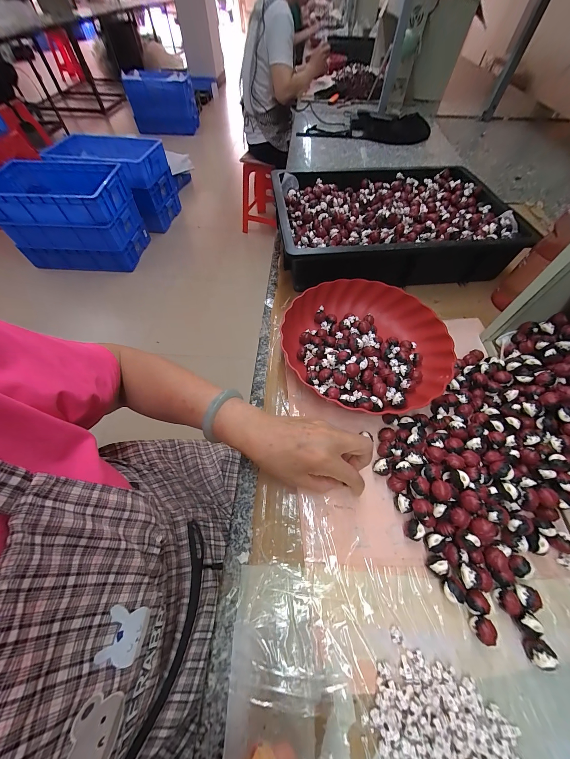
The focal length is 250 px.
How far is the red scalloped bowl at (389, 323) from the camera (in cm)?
38.9
